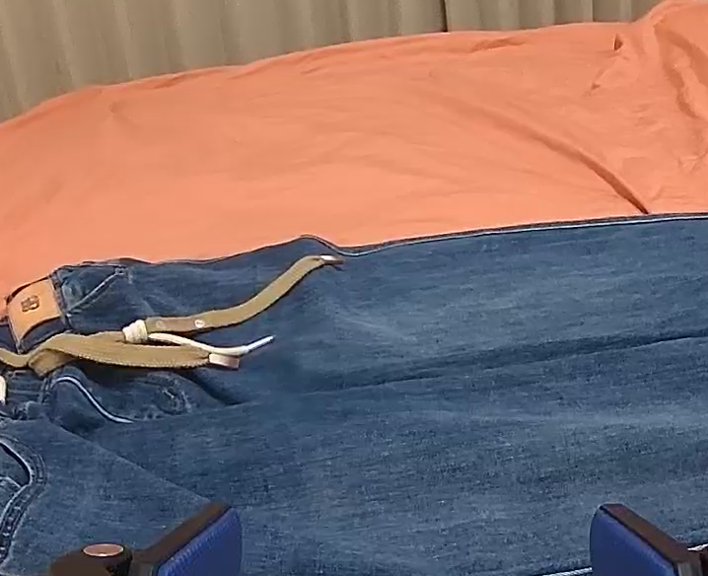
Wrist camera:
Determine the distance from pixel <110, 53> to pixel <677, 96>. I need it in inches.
Approx. 50.7 in
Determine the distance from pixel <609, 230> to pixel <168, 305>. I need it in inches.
Approx. 15.5 in
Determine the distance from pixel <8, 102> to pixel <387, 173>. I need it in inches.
Approx. 49.9 in
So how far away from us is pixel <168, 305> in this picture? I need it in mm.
Approx. 571 mm
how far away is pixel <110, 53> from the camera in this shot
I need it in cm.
Approx. 164.6 cm
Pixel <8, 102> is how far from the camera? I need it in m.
Approx. 1.622 m
